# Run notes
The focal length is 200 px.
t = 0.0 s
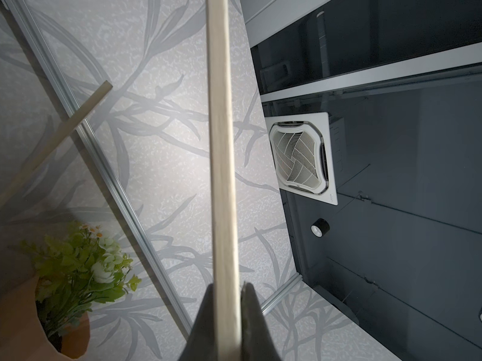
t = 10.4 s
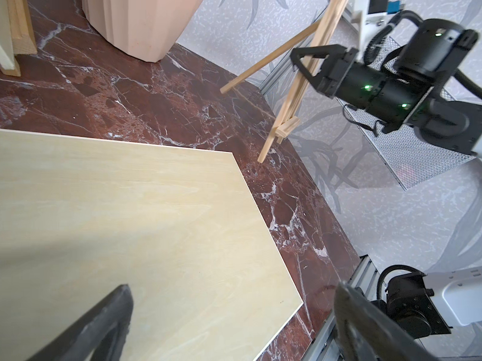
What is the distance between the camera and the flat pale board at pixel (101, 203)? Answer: 8.4 inches
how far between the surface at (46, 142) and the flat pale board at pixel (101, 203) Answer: 3.3 inches
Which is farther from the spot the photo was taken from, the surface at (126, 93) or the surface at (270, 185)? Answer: the surface at (270, 185)
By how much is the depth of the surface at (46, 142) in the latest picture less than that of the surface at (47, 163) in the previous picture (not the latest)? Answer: 10.3 inches
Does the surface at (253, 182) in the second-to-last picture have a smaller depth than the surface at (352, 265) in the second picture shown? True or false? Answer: false
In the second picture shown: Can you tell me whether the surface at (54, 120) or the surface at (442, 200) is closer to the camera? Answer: the surface at (54, 120)
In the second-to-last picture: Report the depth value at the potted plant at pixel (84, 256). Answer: 16.0 inches
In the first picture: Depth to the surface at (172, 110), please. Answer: 23.7 inches
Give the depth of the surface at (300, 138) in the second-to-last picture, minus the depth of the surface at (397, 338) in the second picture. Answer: 85.8 inches
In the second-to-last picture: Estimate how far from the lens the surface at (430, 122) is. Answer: 77.0 inches
